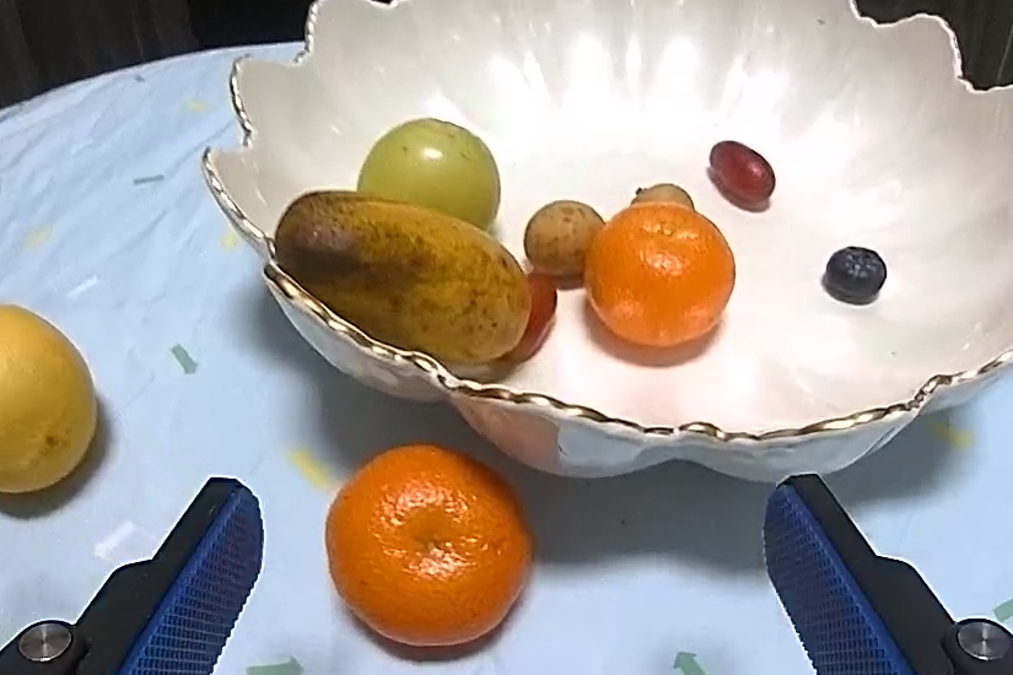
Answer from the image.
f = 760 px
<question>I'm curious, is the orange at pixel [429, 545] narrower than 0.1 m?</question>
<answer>yes</answer>
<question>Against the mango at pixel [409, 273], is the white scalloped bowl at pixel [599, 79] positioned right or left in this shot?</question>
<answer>right</answer>
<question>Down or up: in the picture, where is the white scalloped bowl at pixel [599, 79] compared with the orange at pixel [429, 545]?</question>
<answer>up</answer>
